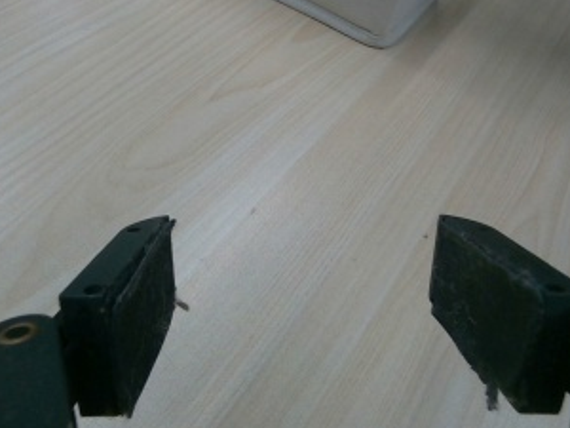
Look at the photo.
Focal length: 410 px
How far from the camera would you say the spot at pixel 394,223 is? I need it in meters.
0.225 meters
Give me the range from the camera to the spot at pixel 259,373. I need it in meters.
0.177 meters
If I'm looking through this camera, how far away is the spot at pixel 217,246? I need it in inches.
8.1 inches
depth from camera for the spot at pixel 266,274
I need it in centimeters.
20.1 centimeters
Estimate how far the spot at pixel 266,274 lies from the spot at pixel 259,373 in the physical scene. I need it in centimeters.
4.6 centimeters
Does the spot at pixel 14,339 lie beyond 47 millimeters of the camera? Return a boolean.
True
